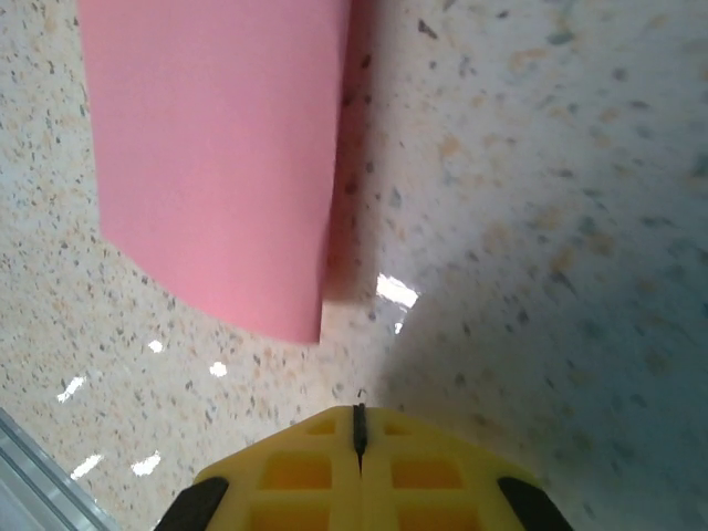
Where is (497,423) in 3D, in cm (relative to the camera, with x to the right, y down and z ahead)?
(2.8, 3.0, 8.4)

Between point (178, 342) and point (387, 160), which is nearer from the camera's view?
point (387, 160)

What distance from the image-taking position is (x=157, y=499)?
16.8cm

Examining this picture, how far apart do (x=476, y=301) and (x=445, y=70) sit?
0.040m

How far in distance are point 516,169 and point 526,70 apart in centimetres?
1.5

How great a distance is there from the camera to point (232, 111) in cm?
9.4

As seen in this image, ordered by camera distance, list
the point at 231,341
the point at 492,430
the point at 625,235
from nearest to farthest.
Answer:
the point at 625,235, the point at 492,430, the point at 231,341

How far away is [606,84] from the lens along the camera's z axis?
6.0cm

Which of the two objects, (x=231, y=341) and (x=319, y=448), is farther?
(x=231, y=341)

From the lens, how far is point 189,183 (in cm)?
10.7

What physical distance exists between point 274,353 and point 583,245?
7.6cm

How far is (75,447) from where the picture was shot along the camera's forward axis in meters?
0.199

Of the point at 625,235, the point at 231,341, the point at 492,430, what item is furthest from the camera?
the point at 231,341

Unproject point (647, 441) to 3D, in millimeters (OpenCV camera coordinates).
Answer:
(48, 28, 71)

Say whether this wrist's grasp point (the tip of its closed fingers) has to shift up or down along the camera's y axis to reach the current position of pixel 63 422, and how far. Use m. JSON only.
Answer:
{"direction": "down", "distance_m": 0.036}

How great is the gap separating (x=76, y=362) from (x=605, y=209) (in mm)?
192

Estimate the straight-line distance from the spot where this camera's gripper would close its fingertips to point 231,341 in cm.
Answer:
4.7

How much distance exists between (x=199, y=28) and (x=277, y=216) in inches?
1.73

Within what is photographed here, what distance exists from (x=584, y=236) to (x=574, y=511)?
5.3 cm

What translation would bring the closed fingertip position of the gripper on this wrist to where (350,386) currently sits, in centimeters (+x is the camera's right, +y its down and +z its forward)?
(-0.3, -0.7, 0.8)

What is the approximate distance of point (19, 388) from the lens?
0.219m

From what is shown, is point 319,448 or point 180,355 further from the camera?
point 180,355

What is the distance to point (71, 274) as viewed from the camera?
6.17 inches

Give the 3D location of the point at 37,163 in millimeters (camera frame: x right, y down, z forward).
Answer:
(-110, -37, 148)

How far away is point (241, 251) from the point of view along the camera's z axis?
0.340ft

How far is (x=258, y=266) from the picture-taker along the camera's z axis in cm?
10.2

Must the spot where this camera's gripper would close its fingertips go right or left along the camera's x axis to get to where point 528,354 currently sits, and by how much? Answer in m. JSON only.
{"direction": "right", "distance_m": 0.029}
